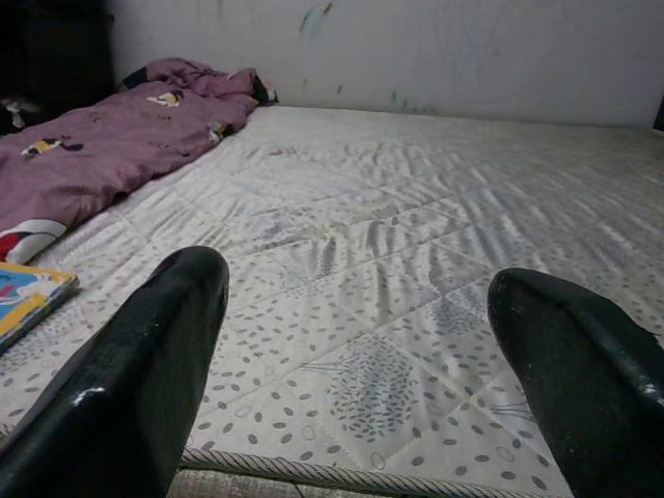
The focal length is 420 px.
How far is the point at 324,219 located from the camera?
59.6 cm

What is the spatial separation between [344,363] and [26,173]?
614mm

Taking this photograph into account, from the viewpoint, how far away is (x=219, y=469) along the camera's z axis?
260 millimetres

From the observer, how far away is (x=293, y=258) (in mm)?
490

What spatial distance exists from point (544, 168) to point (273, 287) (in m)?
0.711

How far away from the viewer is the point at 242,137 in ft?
3.309

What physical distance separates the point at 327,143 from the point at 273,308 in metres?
0.653

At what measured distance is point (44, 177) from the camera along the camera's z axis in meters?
0.628

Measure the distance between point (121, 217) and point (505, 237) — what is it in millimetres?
528

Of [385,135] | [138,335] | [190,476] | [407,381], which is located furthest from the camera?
[385,135]

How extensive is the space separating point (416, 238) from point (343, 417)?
309 mm

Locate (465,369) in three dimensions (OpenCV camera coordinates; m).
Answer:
(0.106, 0.097, 0.337)

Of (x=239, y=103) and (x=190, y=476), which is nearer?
(x=190, y=476)

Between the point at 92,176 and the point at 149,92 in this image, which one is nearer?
the point at 92,176

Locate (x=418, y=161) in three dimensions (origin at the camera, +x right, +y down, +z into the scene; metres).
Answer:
(0.179, -0.183, 0.881)

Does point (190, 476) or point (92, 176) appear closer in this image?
point (190, 476)

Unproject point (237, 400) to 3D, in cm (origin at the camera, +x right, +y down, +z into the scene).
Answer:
(-6.9, 10.9, 30.2)

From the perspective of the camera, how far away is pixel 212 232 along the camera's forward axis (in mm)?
546

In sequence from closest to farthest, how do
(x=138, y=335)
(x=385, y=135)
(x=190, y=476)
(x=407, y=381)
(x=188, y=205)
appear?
(x=138, y=335), (x=190, y=476), (x=407, y=381), (x=188, y=205), (x=385, y=135)

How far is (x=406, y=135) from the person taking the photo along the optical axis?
1092 mm

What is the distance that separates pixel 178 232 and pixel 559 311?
528 millimetres

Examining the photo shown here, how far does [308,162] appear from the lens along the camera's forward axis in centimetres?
84.4

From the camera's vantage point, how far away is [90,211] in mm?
568
